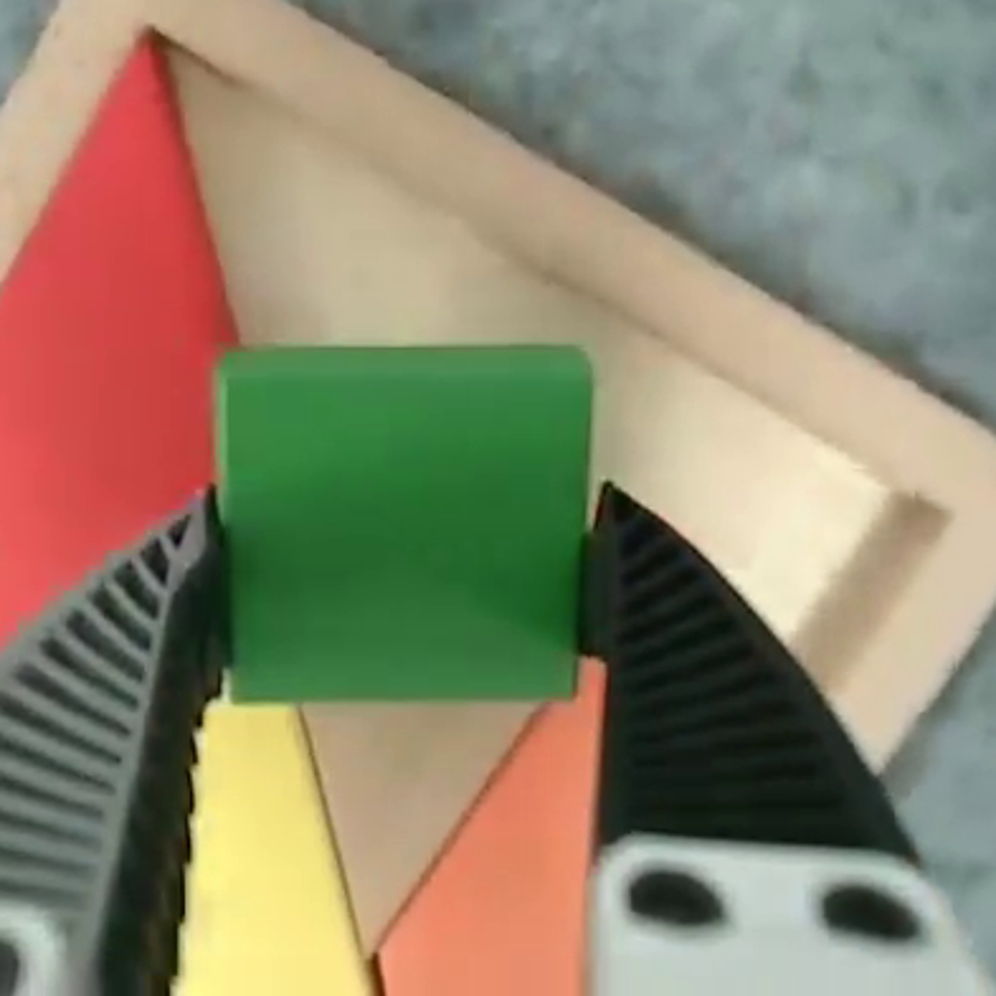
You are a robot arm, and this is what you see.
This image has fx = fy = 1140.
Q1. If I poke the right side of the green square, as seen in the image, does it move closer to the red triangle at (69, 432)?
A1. Yes.

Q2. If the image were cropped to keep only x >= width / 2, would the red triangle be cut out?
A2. Yes.

